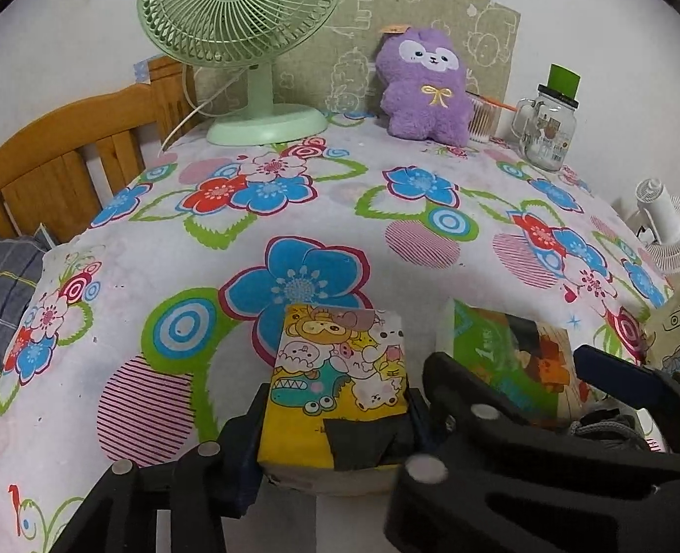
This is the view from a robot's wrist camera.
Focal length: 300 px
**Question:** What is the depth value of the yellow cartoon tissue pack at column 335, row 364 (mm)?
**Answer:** 106 millimetres

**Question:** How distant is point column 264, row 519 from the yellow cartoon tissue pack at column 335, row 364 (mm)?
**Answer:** 68 millimetres

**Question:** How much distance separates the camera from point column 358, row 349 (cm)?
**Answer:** 11.3 centimetres

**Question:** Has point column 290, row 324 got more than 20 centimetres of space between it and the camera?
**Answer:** No

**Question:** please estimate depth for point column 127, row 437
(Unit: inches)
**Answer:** 3.9 inches

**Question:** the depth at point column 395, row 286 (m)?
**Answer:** 0.175 metres

